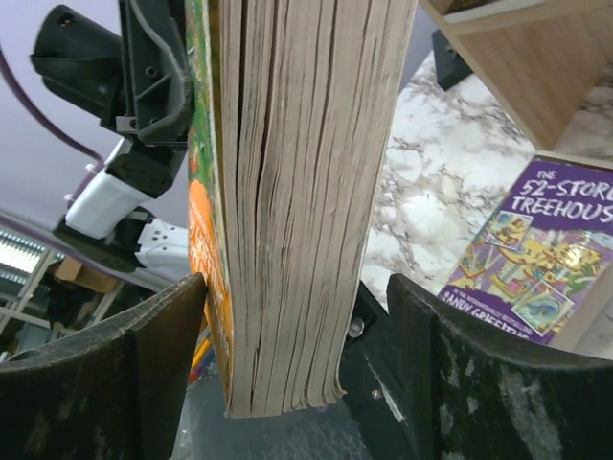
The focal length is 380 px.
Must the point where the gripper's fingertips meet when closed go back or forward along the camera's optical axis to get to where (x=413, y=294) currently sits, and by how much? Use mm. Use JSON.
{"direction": "back", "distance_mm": 35}

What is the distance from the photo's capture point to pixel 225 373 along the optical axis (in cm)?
11.6

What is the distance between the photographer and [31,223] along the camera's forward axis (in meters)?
0.689

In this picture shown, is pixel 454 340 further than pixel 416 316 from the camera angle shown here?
No

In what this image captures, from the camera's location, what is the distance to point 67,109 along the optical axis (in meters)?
0.637

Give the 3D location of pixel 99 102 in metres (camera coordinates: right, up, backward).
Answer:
(-0.162, 0.101, -0.286)

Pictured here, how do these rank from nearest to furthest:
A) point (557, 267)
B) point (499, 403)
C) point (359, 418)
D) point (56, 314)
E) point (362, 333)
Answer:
point (499, 403) → point (557, 267) → point (359, 418) → point (362, 333) → point (56, 314)

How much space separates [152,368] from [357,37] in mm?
92

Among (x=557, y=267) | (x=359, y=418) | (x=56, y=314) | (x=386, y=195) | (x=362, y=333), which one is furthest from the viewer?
(x=56, y=314)

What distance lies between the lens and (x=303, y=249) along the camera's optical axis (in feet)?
0.303

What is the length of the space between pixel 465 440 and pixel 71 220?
21.02 inches

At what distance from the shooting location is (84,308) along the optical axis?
2.173 meters

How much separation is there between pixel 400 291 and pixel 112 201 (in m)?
0.409

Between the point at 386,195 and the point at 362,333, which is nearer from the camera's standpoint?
the point at 362,333

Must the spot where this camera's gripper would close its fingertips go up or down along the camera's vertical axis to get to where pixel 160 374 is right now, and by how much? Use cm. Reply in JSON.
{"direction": "down", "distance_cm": 1.9}

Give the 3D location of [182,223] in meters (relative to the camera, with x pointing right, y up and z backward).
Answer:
(-0.266, 0.019, -0.785)

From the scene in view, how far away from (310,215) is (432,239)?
1.550ft

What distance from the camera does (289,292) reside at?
97 millimetres

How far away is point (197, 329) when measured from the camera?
0.134m

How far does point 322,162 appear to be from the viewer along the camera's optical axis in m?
0.084

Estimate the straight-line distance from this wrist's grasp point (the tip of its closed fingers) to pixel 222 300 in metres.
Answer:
0.045

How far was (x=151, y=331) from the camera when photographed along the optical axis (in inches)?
3.81

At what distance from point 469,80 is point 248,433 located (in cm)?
70.3

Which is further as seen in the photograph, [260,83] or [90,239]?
[90,239]

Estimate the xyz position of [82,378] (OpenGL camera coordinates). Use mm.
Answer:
(-41, -26, -67)

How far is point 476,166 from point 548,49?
0.168 m

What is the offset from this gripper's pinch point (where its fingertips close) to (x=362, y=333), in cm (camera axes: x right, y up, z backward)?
(8.2, -12.5, -39.3)
